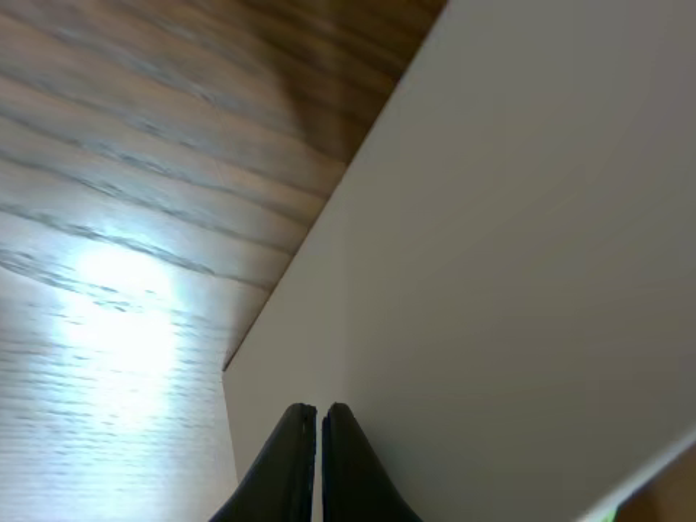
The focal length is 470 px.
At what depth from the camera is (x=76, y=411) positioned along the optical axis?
0.158 metres

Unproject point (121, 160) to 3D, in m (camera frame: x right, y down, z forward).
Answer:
(-0.062, -0.027, 0.123)

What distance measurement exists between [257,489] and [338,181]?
0.101 m

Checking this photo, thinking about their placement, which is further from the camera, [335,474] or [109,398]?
[109,398]

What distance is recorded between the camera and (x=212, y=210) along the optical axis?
0.457 ft

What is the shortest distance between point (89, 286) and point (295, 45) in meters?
0.092

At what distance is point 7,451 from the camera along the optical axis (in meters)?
0.158

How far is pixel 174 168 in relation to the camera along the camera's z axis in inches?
5.08

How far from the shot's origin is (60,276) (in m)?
0.132

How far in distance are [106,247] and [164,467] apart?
0.105 m

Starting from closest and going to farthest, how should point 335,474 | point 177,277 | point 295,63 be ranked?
point 335,474, point 295,63, point 177,277

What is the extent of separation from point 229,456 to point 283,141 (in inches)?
5.38

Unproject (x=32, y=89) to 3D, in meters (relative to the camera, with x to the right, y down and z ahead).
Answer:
(-0.077, -0.042, 0.108)

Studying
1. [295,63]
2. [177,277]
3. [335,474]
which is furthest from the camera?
[177,277]

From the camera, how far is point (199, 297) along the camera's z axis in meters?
0.152

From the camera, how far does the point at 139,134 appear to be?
12.1 cm

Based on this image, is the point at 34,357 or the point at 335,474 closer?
the point at 335,474

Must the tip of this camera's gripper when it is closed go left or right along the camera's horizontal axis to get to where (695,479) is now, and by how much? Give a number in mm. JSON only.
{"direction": "right", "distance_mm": 159}

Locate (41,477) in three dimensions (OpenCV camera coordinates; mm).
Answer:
(-117, 83, 169)

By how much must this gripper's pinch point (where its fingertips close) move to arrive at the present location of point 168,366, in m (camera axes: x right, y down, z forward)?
(-0.055, 0.003, 0.067)

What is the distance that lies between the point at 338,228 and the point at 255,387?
5.8 centimetres

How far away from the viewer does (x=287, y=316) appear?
0.145 m

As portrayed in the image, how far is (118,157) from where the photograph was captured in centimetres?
12.2

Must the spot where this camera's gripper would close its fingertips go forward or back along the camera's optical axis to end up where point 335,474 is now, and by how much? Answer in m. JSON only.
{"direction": "back", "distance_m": 0.028}

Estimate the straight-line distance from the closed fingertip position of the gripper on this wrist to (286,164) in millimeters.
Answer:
77
